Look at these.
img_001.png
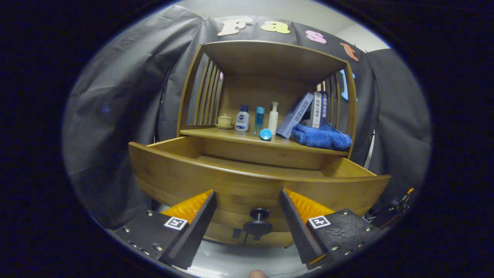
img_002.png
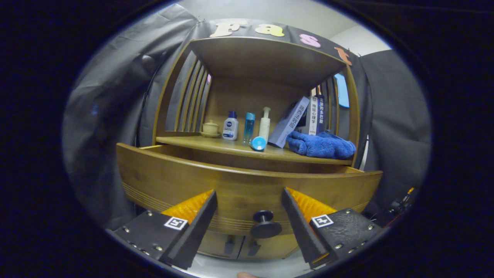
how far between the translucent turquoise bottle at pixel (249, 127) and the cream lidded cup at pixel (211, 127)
162 mm
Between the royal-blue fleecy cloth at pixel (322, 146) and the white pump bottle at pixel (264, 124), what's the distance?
321 mm
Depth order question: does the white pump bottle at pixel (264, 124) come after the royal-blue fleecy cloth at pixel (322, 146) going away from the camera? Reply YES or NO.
YES
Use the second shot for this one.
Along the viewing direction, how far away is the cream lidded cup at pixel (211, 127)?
502 mm
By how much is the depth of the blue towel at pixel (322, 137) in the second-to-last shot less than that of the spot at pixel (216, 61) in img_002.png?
82 mm
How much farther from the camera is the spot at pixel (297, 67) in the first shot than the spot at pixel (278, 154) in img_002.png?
164 mm
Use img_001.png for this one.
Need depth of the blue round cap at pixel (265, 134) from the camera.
332 mm
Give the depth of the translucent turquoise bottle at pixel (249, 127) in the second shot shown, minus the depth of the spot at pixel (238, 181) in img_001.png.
395 mm
